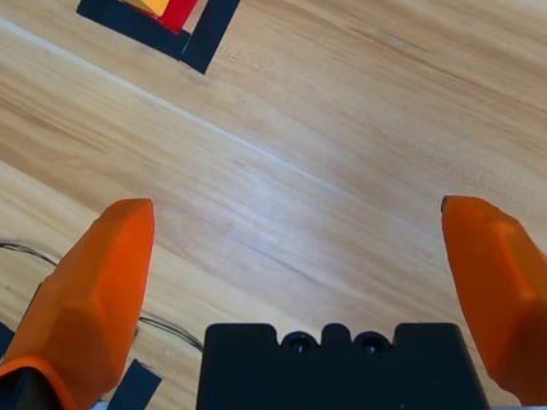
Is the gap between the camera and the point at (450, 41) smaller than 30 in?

Yep.

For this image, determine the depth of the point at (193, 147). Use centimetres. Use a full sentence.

From the viewpoint of this photo, the point at (193, 147) is 34 cm away.

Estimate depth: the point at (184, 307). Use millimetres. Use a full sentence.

Seen from the camera, the point at (184, 307) lies at a depth of 351 mm.

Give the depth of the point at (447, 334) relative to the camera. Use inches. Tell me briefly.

The point at (447, 334) is at a depth of 3 in.

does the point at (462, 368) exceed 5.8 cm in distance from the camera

Yep.

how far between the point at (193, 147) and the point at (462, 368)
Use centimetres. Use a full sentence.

The vector from the point at (193, 147) to the point at (462, 368) has a length of 28 cm.

